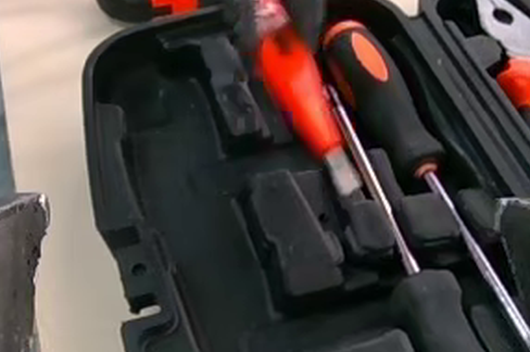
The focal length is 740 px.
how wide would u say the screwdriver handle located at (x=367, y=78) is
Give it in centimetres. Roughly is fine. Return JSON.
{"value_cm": 2}
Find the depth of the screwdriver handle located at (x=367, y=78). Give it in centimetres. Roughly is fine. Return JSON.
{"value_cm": 29}
